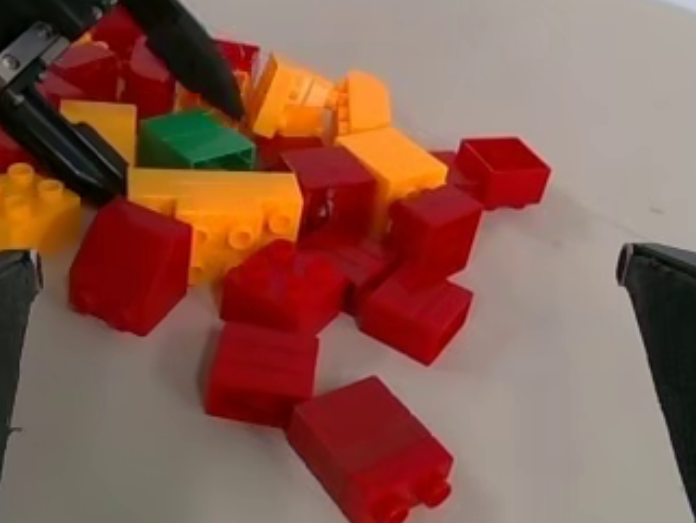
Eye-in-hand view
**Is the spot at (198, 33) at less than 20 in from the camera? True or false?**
true

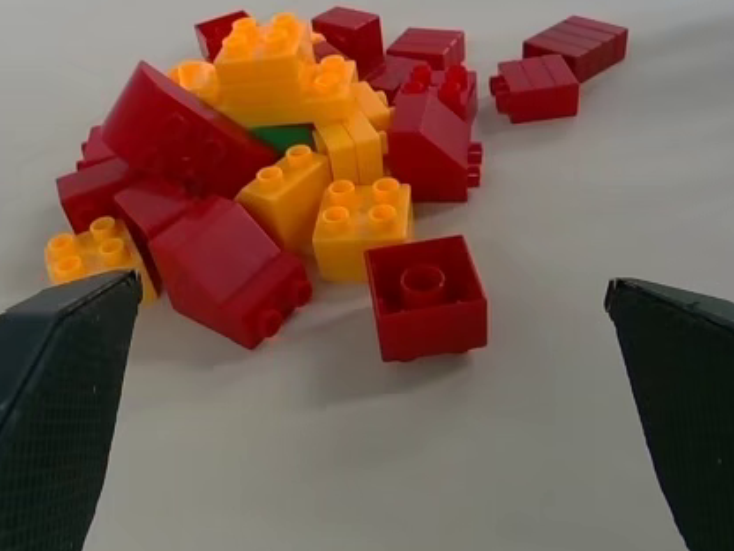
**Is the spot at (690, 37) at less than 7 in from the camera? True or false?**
false

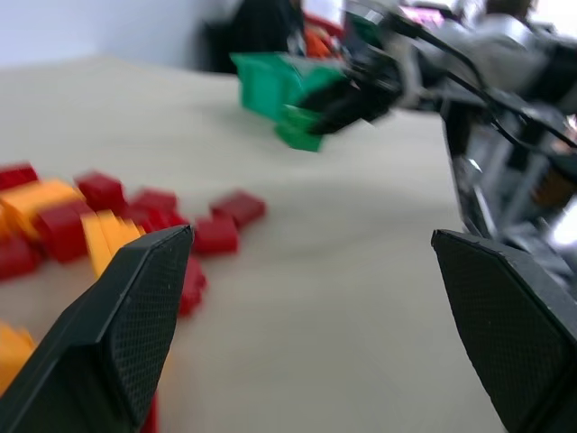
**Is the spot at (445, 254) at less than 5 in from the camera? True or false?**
true

